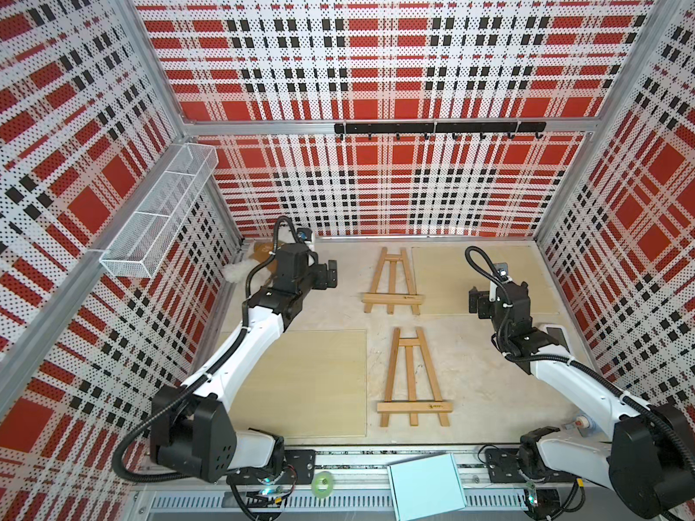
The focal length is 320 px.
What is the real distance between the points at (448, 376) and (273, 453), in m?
0.489
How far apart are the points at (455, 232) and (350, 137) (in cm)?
56.5
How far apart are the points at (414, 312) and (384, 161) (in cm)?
50.1
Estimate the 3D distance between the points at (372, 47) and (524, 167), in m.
0.606
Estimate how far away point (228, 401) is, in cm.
44.6
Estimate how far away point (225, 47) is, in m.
0.776
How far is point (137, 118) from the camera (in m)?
0.767
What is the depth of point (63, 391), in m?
0.577
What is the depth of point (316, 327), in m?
0.992
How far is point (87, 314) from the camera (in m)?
0.627
